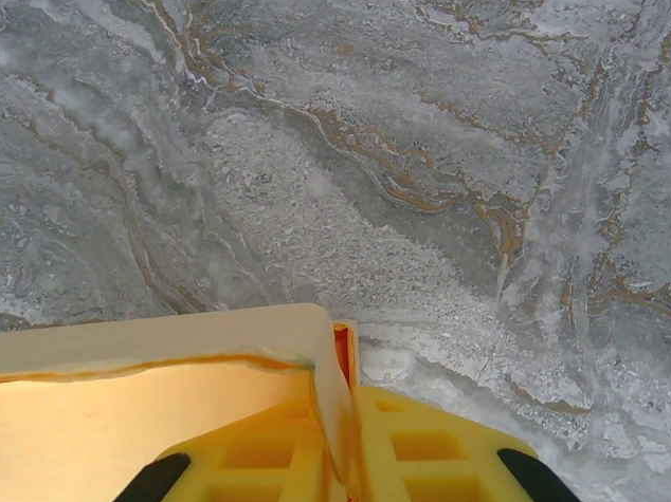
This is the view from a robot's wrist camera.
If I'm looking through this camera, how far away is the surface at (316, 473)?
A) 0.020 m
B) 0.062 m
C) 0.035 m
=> B
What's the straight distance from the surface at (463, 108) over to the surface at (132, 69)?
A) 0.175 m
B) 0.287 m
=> A
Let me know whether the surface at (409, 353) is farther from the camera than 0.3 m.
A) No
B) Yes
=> A
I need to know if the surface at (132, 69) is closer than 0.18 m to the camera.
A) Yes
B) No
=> B
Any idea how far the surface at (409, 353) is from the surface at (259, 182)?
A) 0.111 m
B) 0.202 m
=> A
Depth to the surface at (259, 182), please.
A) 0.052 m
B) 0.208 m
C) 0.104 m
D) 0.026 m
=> B
